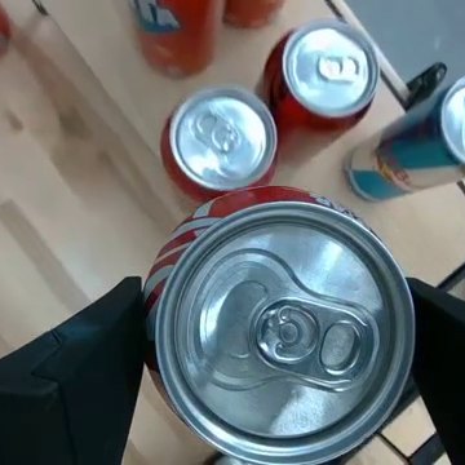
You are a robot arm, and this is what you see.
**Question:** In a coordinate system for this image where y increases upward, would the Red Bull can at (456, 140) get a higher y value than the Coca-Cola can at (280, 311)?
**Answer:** Yes

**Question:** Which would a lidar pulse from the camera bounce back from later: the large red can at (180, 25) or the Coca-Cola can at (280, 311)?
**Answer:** The large red can

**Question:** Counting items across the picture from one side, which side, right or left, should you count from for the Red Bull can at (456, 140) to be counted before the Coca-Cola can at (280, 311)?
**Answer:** Right

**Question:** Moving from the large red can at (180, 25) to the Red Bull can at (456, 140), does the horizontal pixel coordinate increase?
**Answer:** Yes

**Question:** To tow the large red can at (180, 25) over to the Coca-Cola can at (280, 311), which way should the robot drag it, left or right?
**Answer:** Right

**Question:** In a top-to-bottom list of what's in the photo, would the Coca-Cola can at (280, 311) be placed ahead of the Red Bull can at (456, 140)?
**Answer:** No

